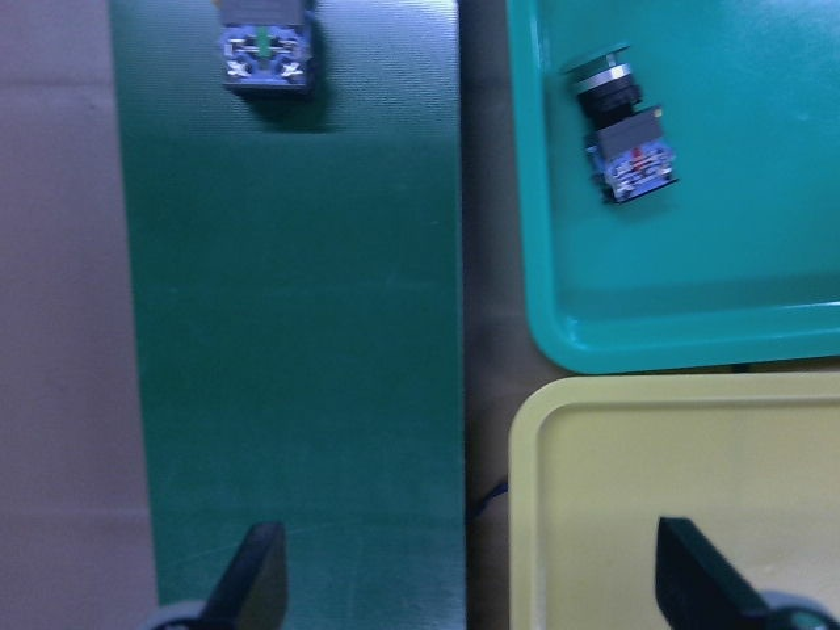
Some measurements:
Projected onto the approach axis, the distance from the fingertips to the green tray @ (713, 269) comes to 191 millimeters.
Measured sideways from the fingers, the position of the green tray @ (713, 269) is 152 millimeters to the right.
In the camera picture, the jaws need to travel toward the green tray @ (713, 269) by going up.
